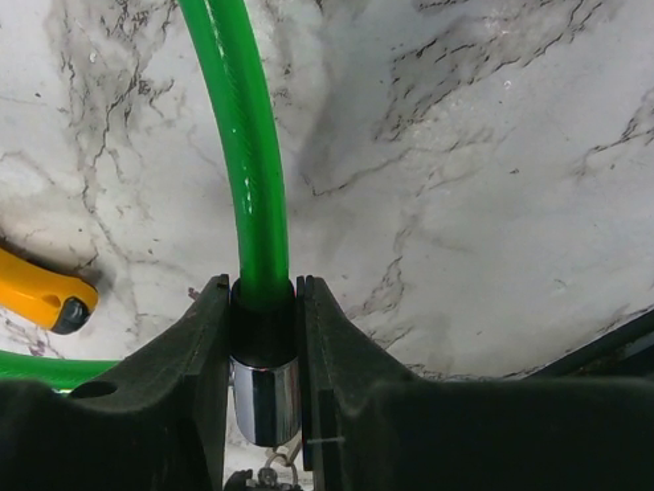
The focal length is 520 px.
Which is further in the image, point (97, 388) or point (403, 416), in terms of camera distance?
point (97, 388)

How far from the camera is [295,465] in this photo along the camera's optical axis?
0.223 m

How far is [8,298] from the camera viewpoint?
228mm

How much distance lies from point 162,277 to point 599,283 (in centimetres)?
17.4

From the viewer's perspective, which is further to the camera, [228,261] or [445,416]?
[228,261]

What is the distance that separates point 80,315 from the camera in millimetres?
229

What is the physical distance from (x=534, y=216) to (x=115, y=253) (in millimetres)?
170

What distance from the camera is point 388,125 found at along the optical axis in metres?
0.154

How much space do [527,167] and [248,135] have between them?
0.091m

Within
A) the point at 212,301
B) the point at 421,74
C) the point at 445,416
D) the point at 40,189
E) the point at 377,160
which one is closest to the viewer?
the point at 445,416

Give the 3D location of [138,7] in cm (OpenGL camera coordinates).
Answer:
(-5.4, 6.8, -14.2)

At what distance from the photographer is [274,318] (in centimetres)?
13.5

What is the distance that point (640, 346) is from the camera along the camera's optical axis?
0.664 feet

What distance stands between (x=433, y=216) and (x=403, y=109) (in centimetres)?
4.2

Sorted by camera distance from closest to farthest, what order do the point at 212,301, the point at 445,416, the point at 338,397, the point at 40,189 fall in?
the point at 445,416
the point at 338,397
the point at 212,301
the point at 40,189

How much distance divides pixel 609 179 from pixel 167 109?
13.7 cm

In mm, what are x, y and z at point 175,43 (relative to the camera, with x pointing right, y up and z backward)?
(-45, 60, -147)

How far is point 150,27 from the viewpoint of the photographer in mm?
146

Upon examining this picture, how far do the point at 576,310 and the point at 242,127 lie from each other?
14.8 centimetres

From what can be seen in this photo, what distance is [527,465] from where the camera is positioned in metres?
0.033

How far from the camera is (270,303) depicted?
13.2 centimetres

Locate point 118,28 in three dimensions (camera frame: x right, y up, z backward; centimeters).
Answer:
(-6.2, 6.5, -14.8)

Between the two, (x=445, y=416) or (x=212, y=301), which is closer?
(x=445, y=416)
